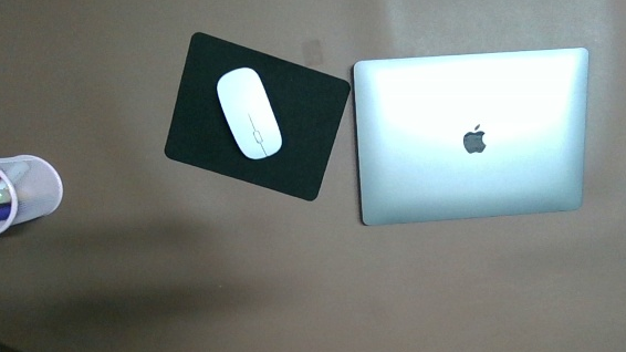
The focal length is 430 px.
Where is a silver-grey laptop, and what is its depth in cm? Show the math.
Location: (470, 135)
Edge pixels: (357, 143), (584, 129)
Size in pixels = sqrt((584 - 357)^2 + (143 - 129)^2) = 227 px
True size: about 30.3 cm
Depth = focal length * true size / size in pixels = 430 * 30.3 / 227 = 57.4 cm
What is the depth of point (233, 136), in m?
0.55
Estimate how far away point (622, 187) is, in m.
0.59
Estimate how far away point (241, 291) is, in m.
0.60
